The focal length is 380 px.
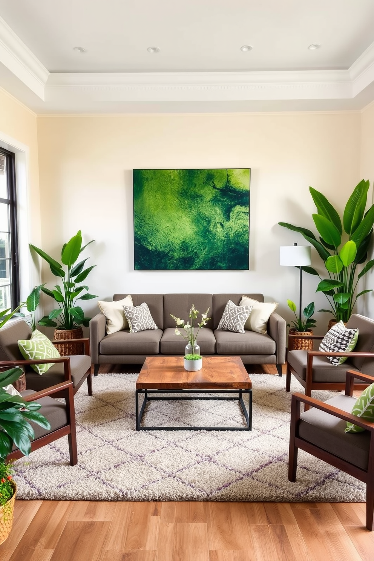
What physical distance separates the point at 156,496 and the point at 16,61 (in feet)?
12.8

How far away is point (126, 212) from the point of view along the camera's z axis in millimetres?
4879

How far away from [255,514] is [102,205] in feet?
12.8

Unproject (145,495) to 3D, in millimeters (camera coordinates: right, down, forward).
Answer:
(-238, 1226, 2162)

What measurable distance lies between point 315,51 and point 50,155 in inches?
129

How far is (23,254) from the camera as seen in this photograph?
4598 millimetres

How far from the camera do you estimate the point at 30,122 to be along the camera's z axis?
4645 mm

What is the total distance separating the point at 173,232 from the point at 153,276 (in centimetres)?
63

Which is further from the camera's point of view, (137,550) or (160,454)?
(160,454)

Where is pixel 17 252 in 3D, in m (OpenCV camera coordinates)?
(-2.05, -0.34, 4.58)

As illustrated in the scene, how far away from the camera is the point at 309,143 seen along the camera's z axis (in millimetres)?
4777

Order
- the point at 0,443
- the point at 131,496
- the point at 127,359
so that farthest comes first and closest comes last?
the point at 127,359
the point at 131,496
the point at 0,443

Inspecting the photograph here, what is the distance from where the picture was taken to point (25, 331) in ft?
10.3

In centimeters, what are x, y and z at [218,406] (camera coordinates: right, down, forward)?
(28, 111, 333)

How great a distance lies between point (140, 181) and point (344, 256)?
261 cm

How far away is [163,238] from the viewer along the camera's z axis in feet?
15.9

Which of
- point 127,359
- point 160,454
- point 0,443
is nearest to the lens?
point 0,443

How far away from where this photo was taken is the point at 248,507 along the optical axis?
2.09m

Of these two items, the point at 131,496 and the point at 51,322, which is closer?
the point at 131,496

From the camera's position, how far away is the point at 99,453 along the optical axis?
2.58m

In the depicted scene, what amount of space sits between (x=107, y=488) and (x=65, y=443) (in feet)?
2.16

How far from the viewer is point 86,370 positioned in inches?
133

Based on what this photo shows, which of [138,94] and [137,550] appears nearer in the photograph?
[137,550]
